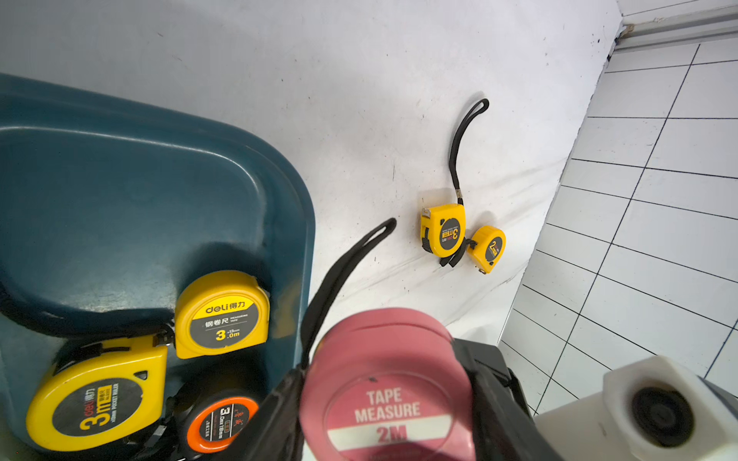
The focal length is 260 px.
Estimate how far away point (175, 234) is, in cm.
16.5
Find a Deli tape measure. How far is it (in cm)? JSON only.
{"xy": [444, 241], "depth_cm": 29.1}
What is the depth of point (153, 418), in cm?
16.6
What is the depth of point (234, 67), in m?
0.16
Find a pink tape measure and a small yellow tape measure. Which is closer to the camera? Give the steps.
Pink tape measure: pixel (385, 405), depth ~ 7.8 cm
Small yellow tape measure: pixel (221, 311), depth ~ 16.8 cm
Compare the depths: 7.8 < 16.8
Closer: pink tape measure
